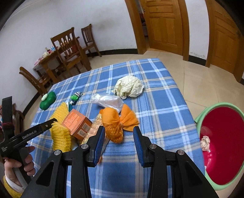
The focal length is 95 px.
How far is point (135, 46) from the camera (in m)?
1.594
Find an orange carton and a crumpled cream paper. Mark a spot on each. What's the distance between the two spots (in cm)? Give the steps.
Orange carton: pixel (76, 123), depth ≈ 15.4 cm
Crumpled cream paper: pixel (129, 86), depth ≈ 19.9 cm
Difference across the image ≈ 12.2 cm
Depth difference = 19.9 - 15.4 = 4.5 cm
Total distance = sqrt(difference across the image^2 + depth difference^2) = sqrt(12.2^2 + 4.5^2) = 13.0 cm
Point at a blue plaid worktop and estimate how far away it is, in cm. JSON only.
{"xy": [160, 97], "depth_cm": 19.7}
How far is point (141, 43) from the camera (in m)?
1.499
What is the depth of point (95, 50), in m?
2.081
